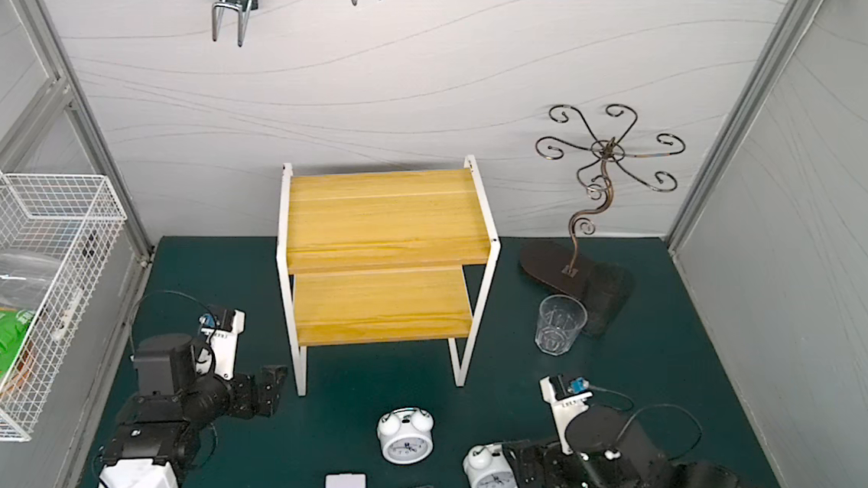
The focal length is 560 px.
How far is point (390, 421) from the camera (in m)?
0.853
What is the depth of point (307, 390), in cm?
100.0
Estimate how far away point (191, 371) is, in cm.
64.3
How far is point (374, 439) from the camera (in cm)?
89.2
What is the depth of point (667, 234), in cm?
126.9
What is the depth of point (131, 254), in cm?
122.9
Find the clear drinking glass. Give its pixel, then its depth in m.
(561, 317), 1.066 m
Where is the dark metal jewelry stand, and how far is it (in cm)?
(601, 292), 100.1 cm
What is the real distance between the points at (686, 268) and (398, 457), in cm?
81.5
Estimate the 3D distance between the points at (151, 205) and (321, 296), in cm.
47.8
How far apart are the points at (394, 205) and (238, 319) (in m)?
0.276
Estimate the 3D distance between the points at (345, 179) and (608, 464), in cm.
54.9
